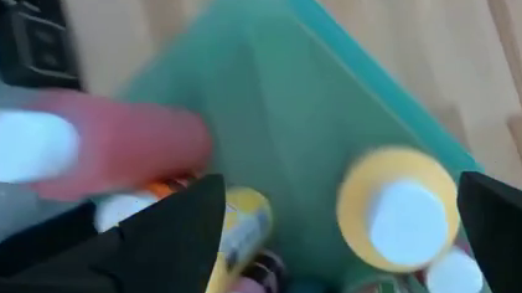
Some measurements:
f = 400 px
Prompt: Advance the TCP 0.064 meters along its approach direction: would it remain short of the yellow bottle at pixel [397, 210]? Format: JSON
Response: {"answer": false}

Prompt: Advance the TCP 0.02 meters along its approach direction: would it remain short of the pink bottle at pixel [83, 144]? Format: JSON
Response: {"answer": true}

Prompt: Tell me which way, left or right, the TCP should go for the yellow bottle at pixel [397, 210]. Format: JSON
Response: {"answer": "right"}

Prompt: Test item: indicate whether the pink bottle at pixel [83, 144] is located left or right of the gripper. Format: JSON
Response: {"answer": "left"}

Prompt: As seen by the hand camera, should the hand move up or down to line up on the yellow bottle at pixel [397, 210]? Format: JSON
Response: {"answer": "down"}

